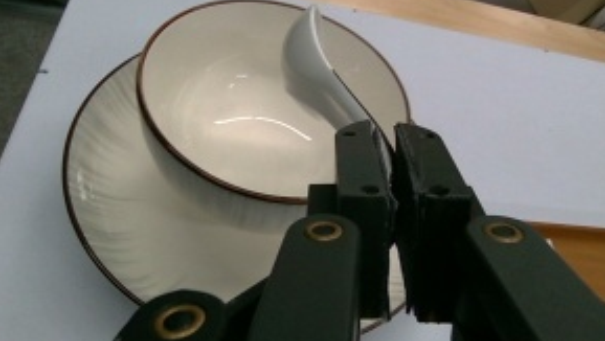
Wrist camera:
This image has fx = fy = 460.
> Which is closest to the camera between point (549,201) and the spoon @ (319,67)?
The spoon @ (319,67).
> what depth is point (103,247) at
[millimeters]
184 millimeters.
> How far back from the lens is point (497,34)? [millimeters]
450 millimeters.
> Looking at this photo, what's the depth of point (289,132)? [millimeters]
266 millimeters.
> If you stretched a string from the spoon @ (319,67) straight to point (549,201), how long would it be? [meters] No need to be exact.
0.22 meters.
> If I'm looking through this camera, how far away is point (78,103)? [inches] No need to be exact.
10 inches.
